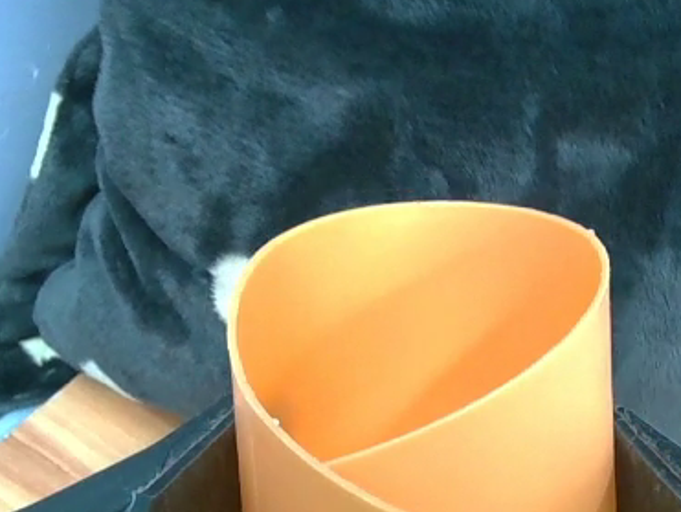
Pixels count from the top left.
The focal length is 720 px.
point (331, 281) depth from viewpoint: 142 mm.
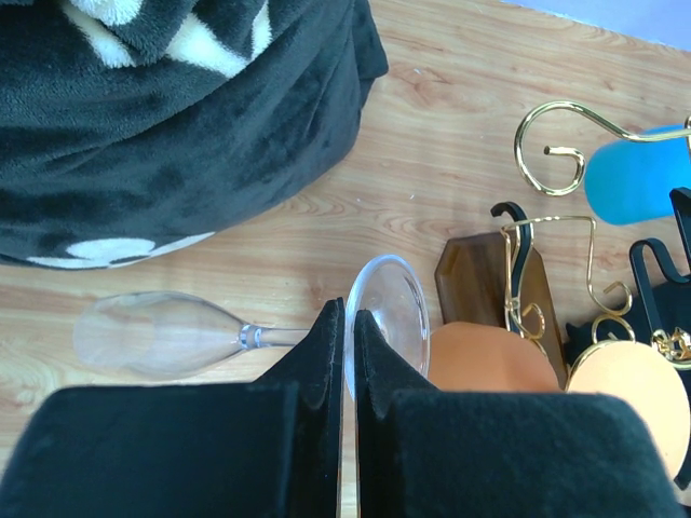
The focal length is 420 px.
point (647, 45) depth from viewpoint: 608 mm.
